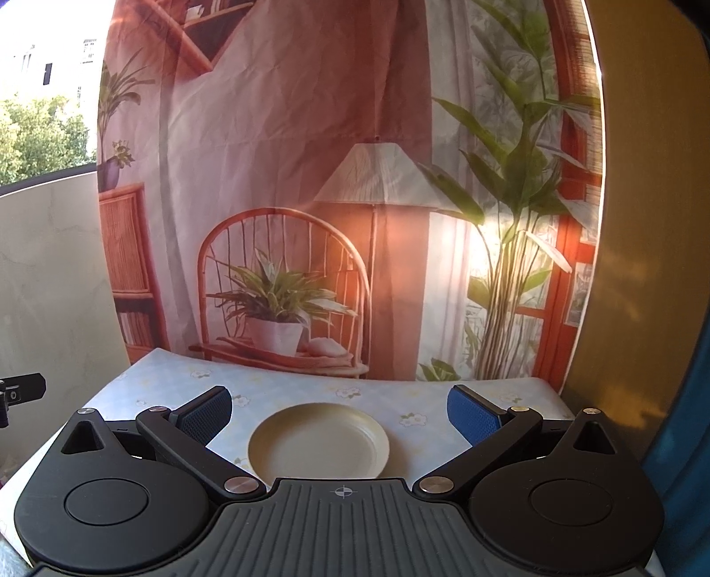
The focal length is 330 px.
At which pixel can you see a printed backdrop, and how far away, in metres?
(311,178), 0.609 metres

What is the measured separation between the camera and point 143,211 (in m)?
0.685

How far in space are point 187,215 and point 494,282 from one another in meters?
0.685

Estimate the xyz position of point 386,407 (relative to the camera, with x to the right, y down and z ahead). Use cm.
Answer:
(7.9, 16.7, 55.0)

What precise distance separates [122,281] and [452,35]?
0.992m

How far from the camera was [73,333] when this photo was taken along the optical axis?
873mm

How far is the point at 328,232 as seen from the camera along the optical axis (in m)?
0.643

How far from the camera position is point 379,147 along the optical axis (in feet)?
1.854

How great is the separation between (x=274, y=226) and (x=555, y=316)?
0.640 m

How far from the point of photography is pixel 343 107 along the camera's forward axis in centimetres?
54.5

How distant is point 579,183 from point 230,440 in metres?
0.804

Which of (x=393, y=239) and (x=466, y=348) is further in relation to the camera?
(x=466, y=348)

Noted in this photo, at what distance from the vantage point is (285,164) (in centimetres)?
60.5

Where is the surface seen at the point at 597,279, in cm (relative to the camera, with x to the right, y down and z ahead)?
(56.2, -6.8, 56.5)

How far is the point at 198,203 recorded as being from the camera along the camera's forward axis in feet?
2.179

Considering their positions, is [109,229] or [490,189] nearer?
[490,189]

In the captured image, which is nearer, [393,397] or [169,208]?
[393,397]

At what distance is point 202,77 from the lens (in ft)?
1.799
